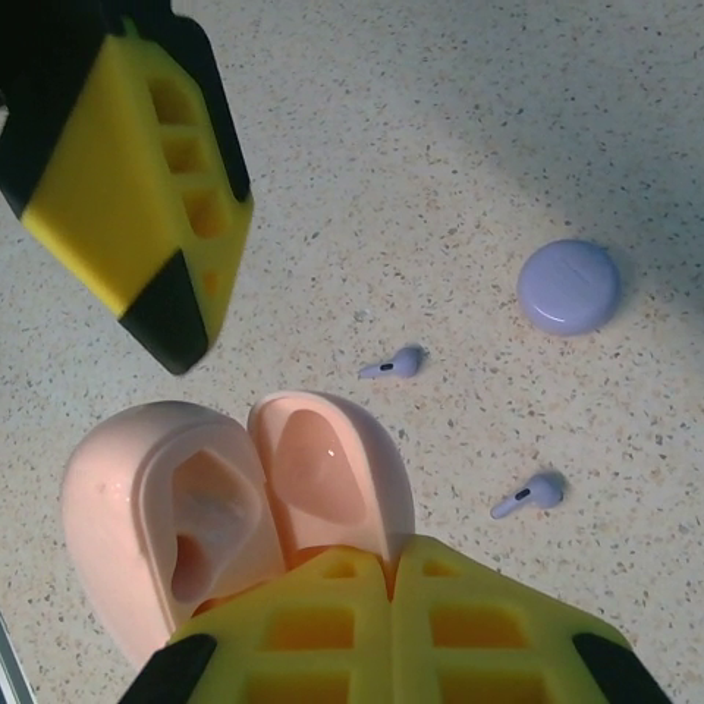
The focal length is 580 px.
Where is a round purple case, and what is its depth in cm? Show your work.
Position in the image: (571, 286)
Opposite edges: (517, 287), (621, 287)
Size in pixels = 621 - 517 = 104 px
Real size ~ 4.9 cm
Depth = focal length * real size / size in pixels = 580 * 4.9 / 104 = 27.3 cm
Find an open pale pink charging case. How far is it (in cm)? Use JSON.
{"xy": [242, 506], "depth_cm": 8.3}
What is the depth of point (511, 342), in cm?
29.9
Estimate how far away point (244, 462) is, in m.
0.08
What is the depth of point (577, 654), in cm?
5.8
